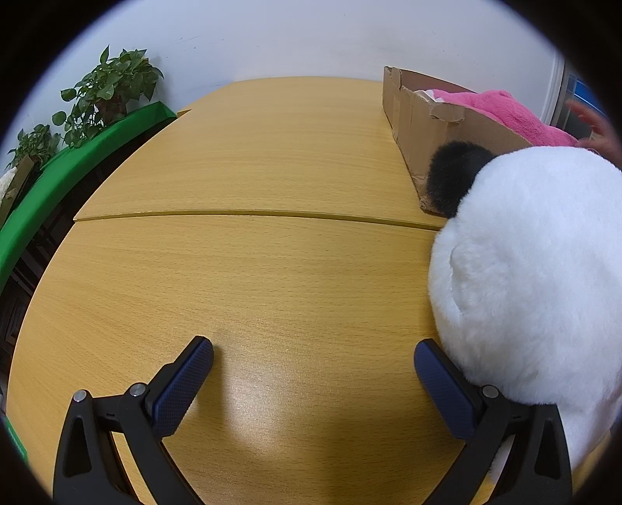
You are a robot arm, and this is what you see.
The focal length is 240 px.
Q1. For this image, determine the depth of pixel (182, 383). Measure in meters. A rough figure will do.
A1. Around 0.07 m

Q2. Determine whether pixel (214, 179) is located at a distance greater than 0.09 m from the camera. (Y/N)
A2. Y

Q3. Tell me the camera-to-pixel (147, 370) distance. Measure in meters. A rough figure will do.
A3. Around 0.11 m

